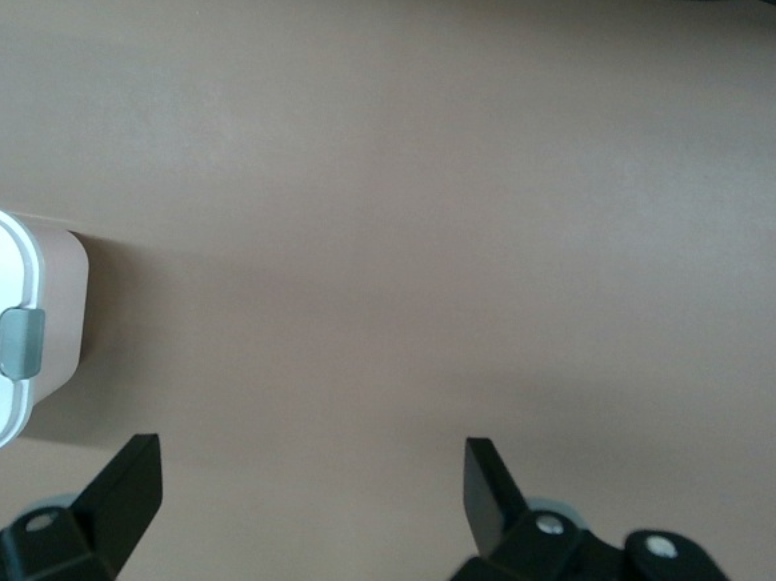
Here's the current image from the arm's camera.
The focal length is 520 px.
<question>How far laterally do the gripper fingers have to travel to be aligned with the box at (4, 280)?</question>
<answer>29.8cm left</answer>
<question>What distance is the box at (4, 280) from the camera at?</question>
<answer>45.8cm</answer>
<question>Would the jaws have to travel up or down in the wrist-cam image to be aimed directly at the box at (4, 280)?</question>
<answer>Up</answer>
